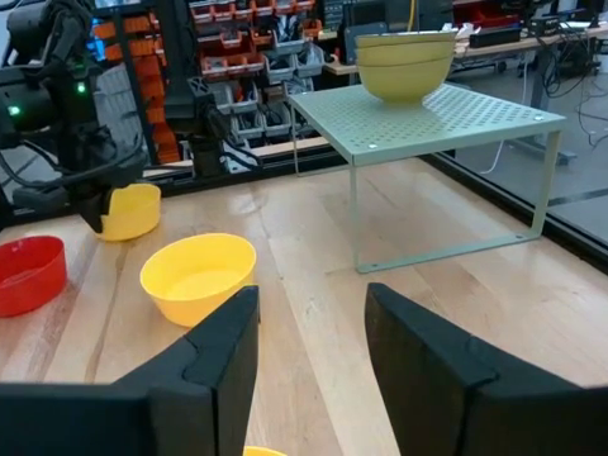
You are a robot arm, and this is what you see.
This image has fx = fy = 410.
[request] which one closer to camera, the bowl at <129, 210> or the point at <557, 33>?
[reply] The bowl at <129, 210>
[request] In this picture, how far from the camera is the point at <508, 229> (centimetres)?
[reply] 50.7 centimetres
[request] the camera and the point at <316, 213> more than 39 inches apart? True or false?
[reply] False
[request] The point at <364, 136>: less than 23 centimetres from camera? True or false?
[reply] False
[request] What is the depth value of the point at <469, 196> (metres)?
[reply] 0.591 metres
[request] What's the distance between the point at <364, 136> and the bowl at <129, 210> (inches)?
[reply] 13.2 inches
